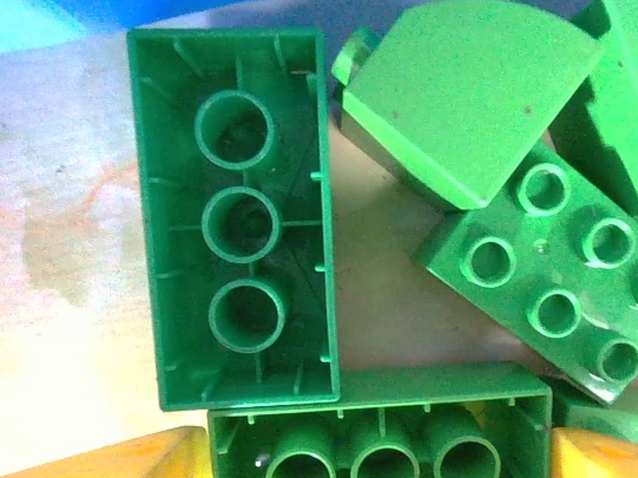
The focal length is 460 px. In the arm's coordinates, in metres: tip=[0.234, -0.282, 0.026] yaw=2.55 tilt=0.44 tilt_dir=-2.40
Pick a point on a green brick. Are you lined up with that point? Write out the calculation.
Green brick: pixel (377, 465)
Going straight down, the gripper lands at: (376, 421)
Gap right in the image ≈ 0.001 m
Gap up in the image ≈ -0.008 m
Image right, in the arm's axes = (cos(yaw), sin(yaw)) = (cos(2.55), sin(2.55)) = (-0.830, 0.558)
Image up, in the arm's axes = (-sin(yaw), cos(yaw)) = (-0.558, -0.830)
Move = gap right × image right + gap up × image up = 0.001 × (-0.830, 0.558) + (-0.008) × (-0.558, -0.830) = (0.004, 0.007) m
Goal = tip + move = (0.234, -0.282) + (0.004, 0.007) = (0.238, -0.275) m
Length of the move = √(0.004² + 0.007²) = 0.008 m
Lined up (within 0.02 m)? 0.008 < 0.02, so yes
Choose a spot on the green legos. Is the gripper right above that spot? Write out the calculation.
Green legos: pixel (548, 171)
Going straight down, the gripper lands at: (376, 421)
Gap right in the image ≈ 0.029 m
Gap up in the image ≈ 0.050 m
Image right, in the arm's axes = (cos(yaw), sin(yaw)) = (cos(2.55), sin(2.55)) = (-0.830, 0.558)
Image up, in the arm's axes = (-sin(yaw), cos(yaw)) = (-0.558, -0.830)
Move = gap right × image right + gap up × image up = 0.029 × (-0.830, 0.558) + 0.050 × (-0.558, -0.830) = (-0.052, -0.025) m
Goal = tip + move = (0.234, -0.282) + (-0.052, -0.025) = (0.182, -0.307) m
Length of the move = √((-0.052)² + (-0.025)²) = 0.058 m
Lined up (within 0.02 m)? 0.058 ≥ 0.02, so no
